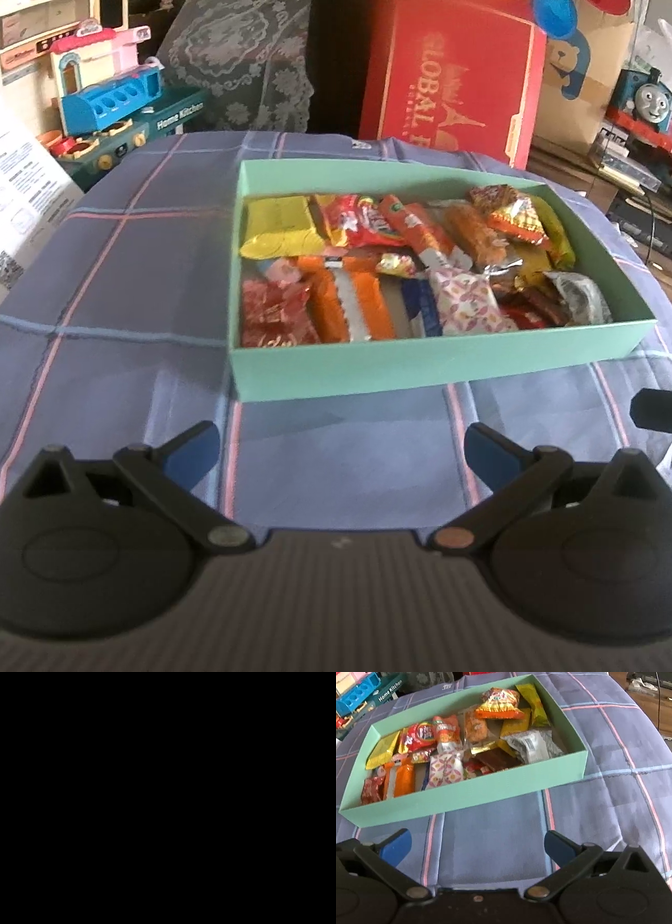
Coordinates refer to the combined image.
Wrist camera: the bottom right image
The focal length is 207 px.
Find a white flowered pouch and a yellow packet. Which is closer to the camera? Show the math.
White flowered pouch: pixel (446, 769), depth ≈ 30.7 cm
Yellow packet: pixel (383, 750), depth ≈ 38.1 cm
Compare the depths: 30.7 < 38.1
Answer: white flowered pouch
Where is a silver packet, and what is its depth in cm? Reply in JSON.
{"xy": [533, 745], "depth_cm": 27.3}
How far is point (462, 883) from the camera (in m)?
0.228
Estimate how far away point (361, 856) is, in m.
0.070
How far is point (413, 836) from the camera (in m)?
0.285
